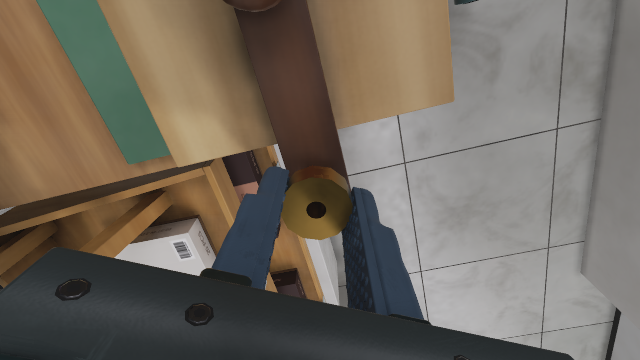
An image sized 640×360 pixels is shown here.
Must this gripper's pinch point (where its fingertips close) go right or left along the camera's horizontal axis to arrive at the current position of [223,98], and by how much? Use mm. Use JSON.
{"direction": "left", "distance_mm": 46}

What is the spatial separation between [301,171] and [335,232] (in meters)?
0.031

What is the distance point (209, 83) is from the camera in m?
0.155

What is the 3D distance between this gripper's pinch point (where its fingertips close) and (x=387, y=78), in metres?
0.066

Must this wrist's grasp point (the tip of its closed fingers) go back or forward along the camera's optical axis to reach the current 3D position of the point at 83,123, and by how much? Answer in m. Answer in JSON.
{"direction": "forward", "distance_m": 0.228}

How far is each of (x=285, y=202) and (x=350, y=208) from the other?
0.092 ft

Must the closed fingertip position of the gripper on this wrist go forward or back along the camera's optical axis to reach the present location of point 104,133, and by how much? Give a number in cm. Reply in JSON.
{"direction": "forward", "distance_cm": 23.4}

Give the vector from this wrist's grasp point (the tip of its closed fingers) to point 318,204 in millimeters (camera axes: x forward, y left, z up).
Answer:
(-2, -1, -4)

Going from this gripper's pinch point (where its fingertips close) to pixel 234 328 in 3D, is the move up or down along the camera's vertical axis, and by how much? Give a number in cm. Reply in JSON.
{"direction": "down", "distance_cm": 1.8}

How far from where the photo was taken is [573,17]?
3.550ft

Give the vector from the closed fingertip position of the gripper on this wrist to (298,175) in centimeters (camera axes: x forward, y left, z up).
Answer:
(-1.5, 0.7, 0.9)

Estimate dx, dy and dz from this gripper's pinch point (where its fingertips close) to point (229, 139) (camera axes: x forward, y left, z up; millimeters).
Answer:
(15, 46, 29)

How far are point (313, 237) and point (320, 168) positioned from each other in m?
0.032

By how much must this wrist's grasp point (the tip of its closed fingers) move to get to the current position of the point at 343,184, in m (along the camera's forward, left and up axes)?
(-0.016, -0.012, 0.006)

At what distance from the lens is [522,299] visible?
65.15 inches

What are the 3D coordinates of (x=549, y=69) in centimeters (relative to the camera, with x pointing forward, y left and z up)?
(115.6, -83.3, 40.1)

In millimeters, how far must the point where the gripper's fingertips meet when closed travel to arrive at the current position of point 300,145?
26

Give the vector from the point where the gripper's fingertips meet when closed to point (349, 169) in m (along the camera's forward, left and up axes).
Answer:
(1.183, -0.125, 0.052)

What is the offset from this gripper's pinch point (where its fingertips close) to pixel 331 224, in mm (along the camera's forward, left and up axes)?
(-11, -7, -12)

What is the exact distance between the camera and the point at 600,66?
3.775 feet
